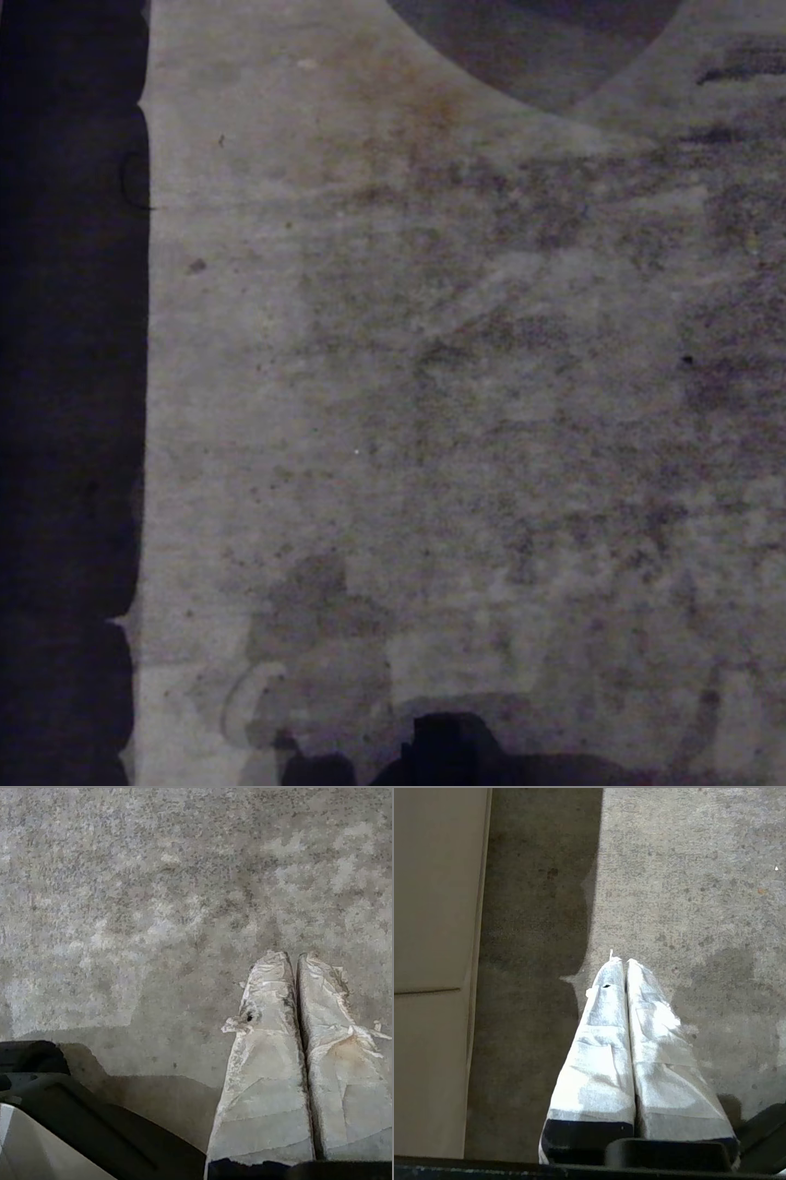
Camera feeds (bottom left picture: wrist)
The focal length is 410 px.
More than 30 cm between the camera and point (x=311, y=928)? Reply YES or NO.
YES

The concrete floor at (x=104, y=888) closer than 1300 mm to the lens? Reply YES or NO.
YES

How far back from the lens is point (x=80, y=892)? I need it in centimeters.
58.2 cm

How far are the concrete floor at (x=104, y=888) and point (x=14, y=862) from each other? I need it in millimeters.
131 mm

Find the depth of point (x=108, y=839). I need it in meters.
0.568 m

